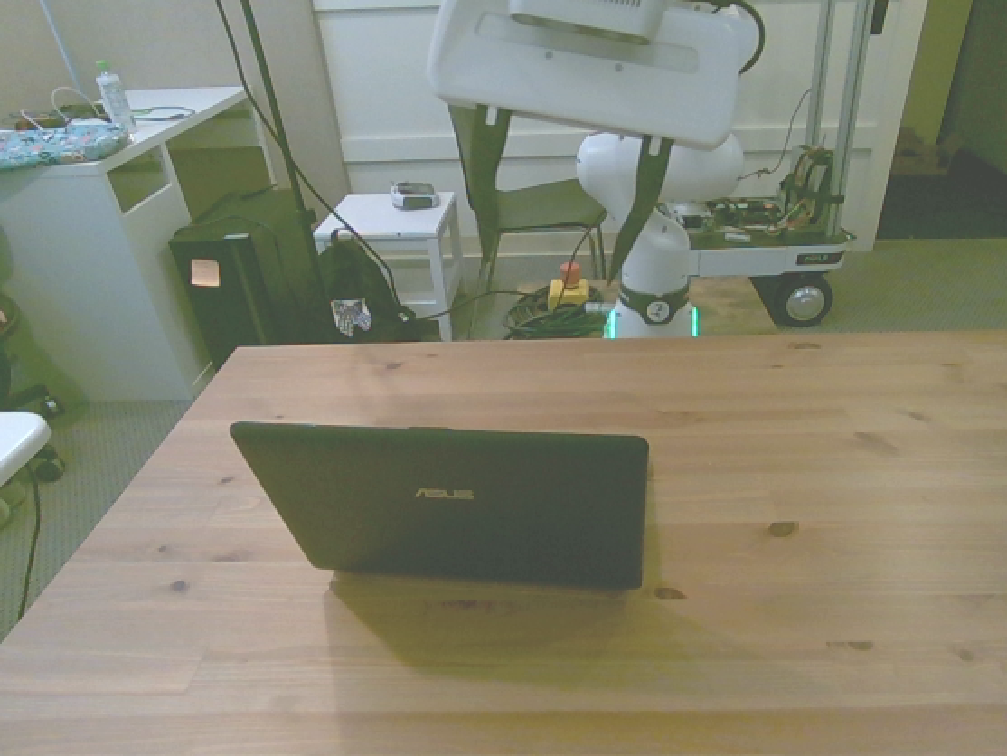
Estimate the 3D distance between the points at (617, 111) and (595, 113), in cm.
1.3
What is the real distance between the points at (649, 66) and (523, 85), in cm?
7.9
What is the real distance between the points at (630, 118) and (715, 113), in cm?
5.2
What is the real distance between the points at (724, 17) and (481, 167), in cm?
17.2
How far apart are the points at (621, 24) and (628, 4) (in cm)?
1.1
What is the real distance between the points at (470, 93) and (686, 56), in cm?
13.4
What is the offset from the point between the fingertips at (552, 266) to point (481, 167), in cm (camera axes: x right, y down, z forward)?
-4.6, -6.1, -2.0
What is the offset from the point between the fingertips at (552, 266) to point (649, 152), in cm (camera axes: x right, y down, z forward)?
6.2, -6.6, -3.2
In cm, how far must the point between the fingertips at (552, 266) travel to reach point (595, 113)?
10.1
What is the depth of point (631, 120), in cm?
44.0
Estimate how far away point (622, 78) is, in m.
0.435
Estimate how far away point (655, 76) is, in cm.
43.3
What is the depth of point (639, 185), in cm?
45.4
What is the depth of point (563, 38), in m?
0.436
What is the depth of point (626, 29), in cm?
43.2
